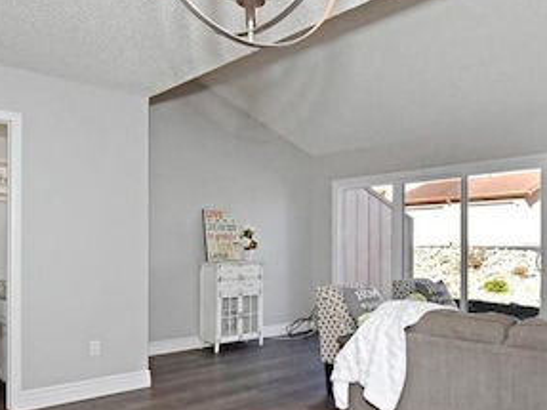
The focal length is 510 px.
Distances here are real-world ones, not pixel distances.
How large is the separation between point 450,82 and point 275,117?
2284 millimetres

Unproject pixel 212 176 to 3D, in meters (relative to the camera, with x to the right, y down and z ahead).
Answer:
(-0.74, -0.34, 6.23)

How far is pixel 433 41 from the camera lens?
14.9ft

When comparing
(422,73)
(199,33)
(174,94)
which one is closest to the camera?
(199,33)

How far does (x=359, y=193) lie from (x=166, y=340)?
3156 mm

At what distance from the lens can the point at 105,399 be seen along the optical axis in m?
4.01

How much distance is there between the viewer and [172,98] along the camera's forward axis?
5.91 metres

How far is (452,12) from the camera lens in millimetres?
4188

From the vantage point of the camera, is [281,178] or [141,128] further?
[281,178]

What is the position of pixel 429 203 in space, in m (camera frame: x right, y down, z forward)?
(1.88, -0.01, 6.10)

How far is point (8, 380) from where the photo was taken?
3741 mm

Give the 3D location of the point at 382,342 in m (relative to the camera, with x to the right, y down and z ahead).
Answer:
(0.53, 0.68, 2.46)

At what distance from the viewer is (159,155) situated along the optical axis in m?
5.77

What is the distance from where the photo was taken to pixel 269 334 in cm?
656

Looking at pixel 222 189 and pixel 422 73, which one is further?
pixel 222 189

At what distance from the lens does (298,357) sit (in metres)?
5.40

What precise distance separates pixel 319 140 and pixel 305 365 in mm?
3053

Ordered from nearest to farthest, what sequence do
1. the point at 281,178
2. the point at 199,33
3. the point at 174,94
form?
the point at 199,33 < the point at 174,94 < the point at 281,178

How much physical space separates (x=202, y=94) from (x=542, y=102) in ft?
12.1

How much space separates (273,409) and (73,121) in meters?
2.77

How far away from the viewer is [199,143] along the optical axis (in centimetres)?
614

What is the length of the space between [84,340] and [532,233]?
14.4ft

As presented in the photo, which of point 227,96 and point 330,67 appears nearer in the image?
point 330,67
